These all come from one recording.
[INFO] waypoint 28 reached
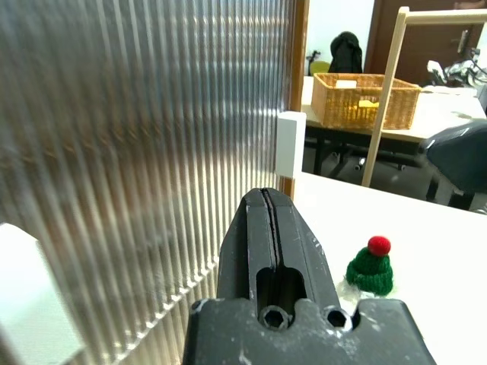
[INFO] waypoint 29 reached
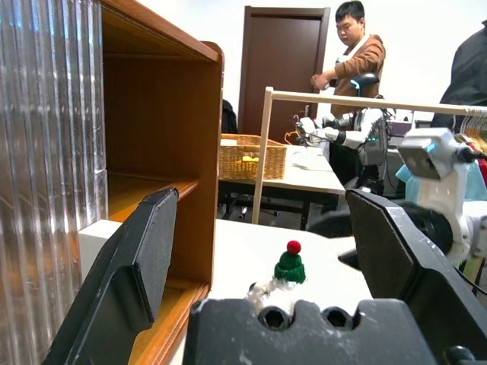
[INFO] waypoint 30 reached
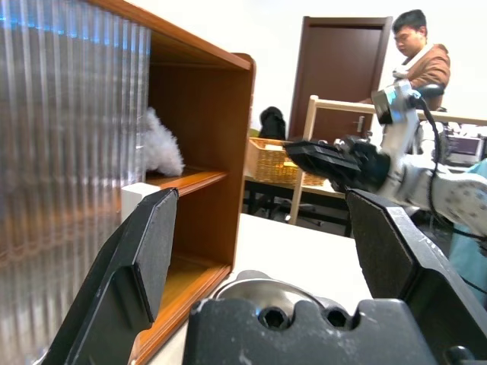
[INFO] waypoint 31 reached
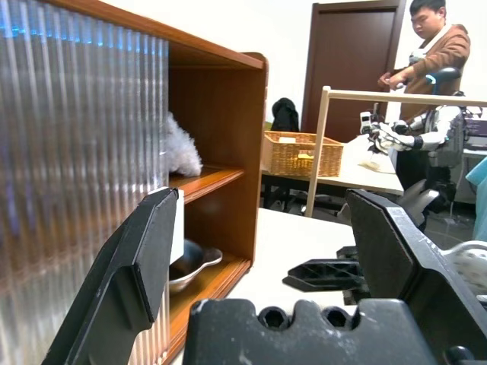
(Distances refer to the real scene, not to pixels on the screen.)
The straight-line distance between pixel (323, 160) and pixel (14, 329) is 110.4 centimetres.
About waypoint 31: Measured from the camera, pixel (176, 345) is 29.6 centimetres away.
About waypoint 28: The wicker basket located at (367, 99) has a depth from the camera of 91.8 centimetres.
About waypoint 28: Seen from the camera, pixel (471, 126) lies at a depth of 11.1 centimetres.
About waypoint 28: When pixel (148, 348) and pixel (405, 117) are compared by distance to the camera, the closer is pixel (148, 348).
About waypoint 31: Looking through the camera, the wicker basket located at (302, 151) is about 115.3 centimetres away.
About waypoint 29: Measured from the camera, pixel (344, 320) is 6.2 centimetres away.
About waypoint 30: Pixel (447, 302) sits 6.5 centimetres from the camera.
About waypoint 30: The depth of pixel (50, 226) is 18.6 centimetres.
